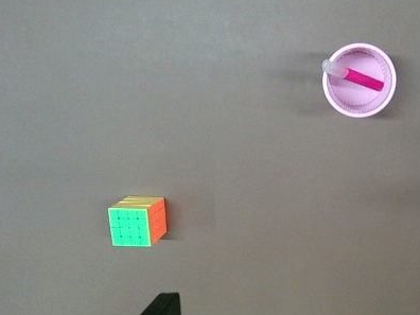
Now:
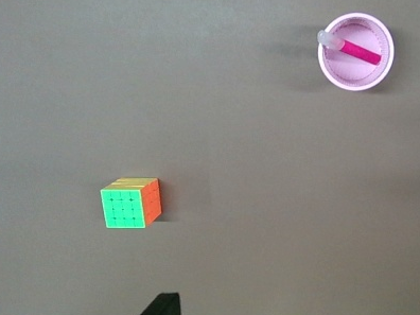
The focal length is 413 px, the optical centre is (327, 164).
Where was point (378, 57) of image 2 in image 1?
[380, 84]
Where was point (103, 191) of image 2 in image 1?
[110, 209]
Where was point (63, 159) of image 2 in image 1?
[72, 177]
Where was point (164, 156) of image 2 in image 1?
[171, 176]
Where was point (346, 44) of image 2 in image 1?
[350, 72]
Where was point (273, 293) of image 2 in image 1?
[274, 312]
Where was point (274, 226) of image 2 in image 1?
[276, 246]
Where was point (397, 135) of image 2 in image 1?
[398, 159]
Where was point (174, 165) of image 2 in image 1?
[180, 185]
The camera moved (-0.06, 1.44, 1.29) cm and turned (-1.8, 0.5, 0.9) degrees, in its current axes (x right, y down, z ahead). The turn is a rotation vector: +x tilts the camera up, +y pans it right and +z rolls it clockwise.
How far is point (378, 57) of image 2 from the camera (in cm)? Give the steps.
Match in image 1: (380, 84)
Lens distortion: small
With the camera's turn undone = (380, 84) rotated by (1.8, -0.5, -0.9) degrees = (375, 70)
Shift in y = 70 - 57 = 13 px
Pixels from centre = 70 - 164 = -94 px
Depth = (focal length * move down - pixels from centre * move ahead) / shift = (413 * 1.44 - (-94) * 1.29) / 13 = (594.72 - (-121.26)) / 13 = 715.98 / 13 = 55.1 cm
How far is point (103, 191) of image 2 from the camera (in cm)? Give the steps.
Match in image 1: (110, 209)
Lens distortion: small
With the camera's turn undone = (110, 209) rotated by (1.8, -0.5, -0.9) degrees = (107, 200)
Shift in y = 200 - 191 = 9 px, too small to triangulate
Depth: about 58.1 cm
